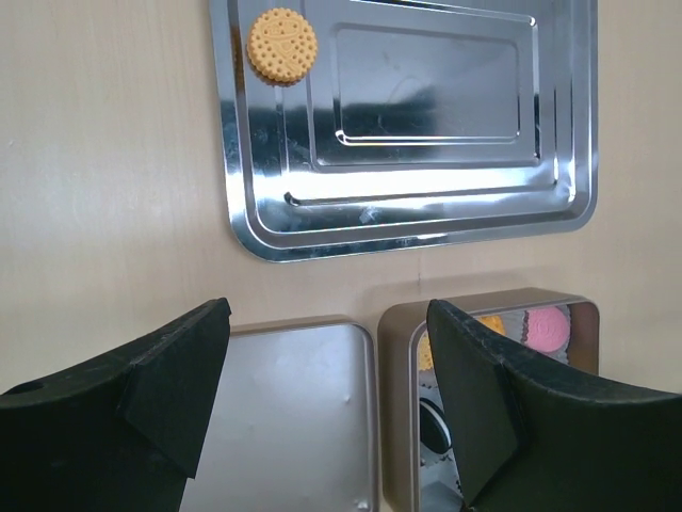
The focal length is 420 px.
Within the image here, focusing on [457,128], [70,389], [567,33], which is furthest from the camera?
[567,33]

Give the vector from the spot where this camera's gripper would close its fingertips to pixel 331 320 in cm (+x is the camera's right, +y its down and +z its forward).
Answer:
(-0.3, 2.9, 17.3)

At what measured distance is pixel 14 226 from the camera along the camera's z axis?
0.24 meters

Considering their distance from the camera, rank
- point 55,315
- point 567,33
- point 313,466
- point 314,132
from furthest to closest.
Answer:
point 567,33
point 313,466
point 314,132
point 55,315

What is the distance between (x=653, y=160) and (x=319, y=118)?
1.231ft

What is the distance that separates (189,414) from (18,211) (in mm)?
215

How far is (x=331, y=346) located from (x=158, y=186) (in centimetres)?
16.9

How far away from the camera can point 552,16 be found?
377 millimetres

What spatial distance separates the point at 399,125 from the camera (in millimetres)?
331

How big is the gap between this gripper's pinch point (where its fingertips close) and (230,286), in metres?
0.16

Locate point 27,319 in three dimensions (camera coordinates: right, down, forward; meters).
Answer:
(-0.192, 0.035, 0.251)

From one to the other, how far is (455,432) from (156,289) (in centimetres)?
22.6

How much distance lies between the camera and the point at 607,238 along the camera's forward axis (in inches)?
16.79

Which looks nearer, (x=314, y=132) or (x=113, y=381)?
(x=113, y=381)

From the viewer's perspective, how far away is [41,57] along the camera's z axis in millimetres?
243

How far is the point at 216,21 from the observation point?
0.27 metres

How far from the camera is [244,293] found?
0.30m

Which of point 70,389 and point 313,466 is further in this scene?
point 313,466

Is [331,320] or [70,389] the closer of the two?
[70,389]

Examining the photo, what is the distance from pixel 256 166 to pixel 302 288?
0.09m

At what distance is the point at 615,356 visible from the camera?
0.45 meters

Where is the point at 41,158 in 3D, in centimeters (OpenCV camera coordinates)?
(-18.1, -6.2, 24.7)

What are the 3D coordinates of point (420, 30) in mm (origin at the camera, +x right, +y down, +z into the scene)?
(61, -185, 331)

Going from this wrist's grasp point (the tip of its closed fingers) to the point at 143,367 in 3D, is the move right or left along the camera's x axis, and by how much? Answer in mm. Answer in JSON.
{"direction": "left", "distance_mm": 36}

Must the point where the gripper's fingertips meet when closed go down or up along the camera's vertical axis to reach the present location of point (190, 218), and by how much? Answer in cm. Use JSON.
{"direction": "up", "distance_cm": 4.6}

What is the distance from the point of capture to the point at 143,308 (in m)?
0.27

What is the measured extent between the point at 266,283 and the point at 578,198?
308mm
